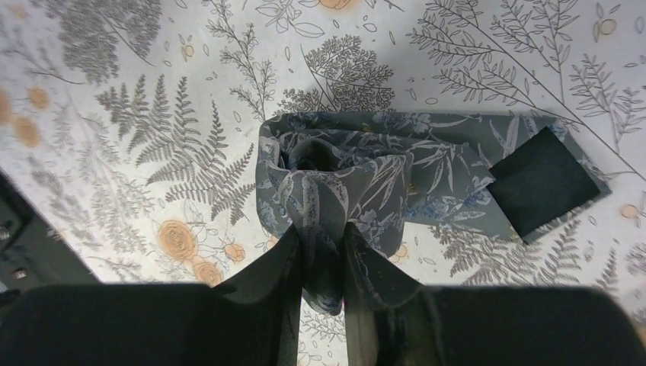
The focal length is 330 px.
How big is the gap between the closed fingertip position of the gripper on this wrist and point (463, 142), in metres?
0.11

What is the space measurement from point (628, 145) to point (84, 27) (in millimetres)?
384

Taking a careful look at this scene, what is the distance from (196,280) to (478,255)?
9.38 inches

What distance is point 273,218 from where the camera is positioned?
0.510ft

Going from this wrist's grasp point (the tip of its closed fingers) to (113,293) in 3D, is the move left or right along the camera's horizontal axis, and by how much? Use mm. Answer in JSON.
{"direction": "left", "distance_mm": 21}

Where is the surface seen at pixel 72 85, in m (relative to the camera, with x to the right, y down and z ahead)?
(-0.213, -0.085, 0.274)

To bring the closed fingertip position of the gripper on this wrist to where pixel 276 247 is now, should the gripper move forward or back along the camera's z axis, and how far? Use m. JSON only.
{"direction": "back", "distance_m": 0.043}

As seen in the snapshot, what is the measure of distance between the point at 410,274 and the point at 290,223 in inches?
5.43

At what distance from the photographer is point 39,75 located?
28.0 centimetres

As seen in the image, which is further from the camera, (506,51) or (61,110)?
(61,110)

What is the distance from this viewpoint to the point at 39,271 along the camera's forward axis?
0.35 m

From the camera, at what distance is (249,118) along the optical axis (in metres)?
0.24

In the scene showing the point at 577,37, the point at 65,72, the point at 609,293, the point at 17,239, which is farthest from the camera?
the point at 17,239

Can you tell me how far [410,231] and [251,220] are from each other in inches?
4.92

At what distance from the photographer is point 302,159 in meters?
0.15

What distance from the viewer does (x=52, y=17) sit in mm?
261

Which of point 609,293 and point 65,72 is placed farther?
point 65,72

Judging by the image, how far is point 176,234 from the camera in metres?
0.29

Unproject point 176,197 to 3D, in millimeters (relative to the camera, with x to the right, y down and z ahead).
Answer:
(-127, 9, 278)

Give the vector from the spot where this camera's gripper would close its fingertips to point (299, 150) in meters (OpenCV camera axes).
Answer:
(-0.011, -0.035, 0.001)

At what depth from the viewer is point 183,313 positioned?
0.104 feet

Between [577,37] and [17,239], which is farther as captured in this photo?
[17,239]

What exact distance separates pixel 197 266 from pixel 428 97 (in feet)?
0.78

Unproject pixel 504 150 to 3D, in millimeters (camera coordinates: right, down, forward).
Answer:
(108, -22, 198)

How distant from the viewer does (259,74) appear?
23.1 centimetres

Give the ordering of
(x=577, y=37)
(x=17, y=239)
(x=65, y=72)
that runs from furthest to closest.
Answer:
(x=17, y=239) > (x=65, y=72) > (x=577, y=37)

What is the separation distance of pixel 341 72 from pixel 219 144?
10.9cm
